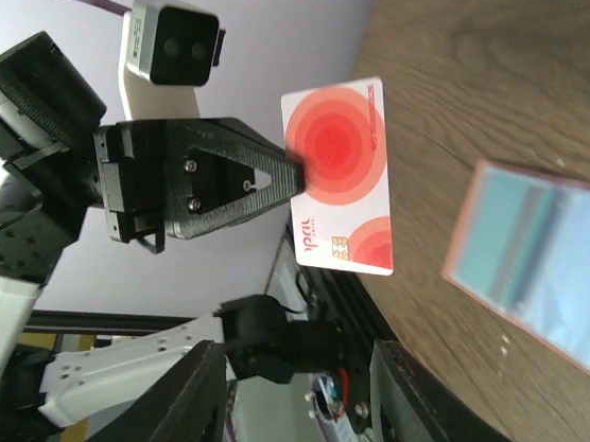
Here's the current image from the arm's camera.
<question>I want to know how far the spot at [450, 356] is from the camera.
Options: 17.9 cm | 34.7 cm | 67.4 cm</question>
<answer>34.7 cm</answer>
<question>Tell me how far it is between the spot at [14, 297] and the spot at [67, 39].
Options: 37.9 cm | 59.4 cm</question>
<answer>37.9 cm</answer>
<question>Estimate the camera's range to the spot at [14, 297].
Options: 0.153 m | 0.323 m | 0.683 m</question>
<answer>0.323 m</answer>
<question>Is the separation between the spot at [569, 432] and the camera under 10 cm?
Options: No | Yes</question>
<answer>No</answer>
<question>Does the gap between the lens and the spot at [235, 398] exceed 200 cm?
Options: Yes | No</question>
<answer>No</answer>
